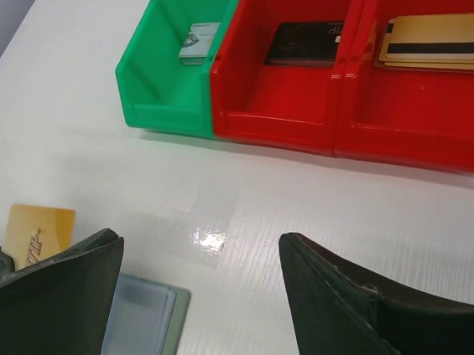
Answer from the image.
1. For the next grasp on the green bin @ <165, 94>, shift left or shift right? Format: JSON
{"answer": "left"}
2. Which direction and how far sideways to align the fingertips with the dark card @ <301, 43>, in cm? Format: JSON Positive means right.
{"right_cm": 10.9}
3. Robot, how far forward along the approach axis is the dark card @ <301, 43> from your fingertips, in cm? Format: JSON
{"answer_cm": 28.5}
